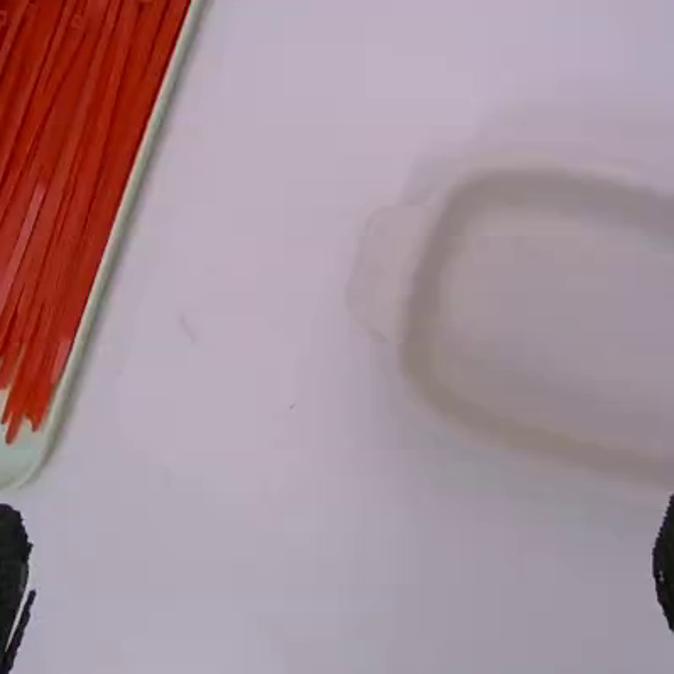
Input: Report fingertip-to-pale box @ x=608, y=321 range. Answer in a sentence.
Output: The pale box @ x=608, y=321 sits 11.0 inches from the gripper's fingertips.
